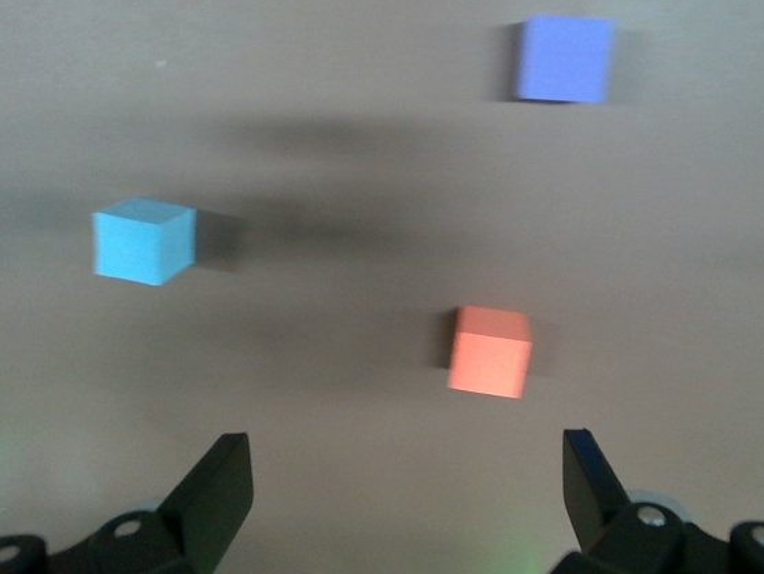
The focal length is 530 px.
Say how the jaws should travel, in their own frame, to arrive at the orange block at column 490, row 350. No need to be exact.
right: 0.06 m, down: 0.07 m, forward: 0.31 m

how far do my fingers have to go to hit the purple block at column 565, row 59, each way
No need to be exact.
right: 0.11 m, up: 0.17 m, forward: 0.25 m

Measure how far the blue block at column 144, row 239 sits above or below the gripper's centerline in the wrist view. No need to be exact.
up: 0.03 m

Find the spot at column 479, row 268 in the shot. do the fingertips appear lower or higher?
lower

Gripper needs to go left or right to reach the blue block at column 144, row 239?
left

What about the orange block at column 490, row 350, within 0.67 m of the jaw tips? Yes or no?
yes

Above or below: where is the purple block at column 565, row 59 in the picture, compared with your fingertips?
above

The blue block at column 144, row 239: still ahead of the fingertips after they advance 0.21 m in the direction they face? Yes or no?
yes

